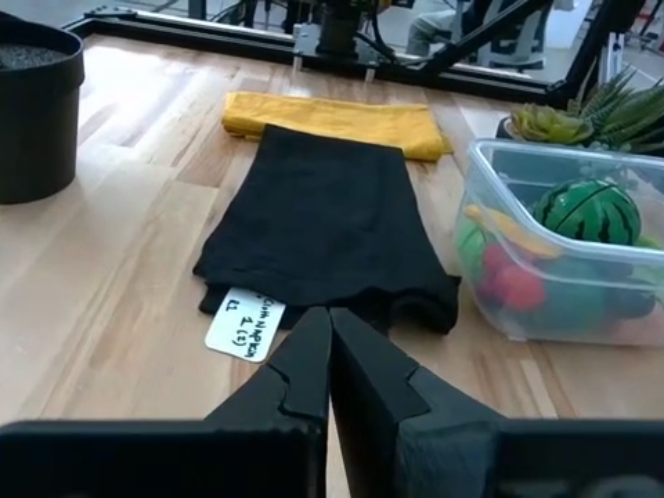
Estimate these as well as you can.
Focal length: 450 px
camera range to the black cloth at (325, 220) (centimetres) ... 34.1
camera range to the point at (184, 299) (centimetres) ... 26.3
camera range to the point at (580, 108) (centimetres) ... 41.1
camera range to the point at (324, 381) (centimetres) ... 6.9
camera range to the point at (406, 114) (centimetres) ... 53.8
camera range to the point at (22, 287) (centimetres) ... 24.5
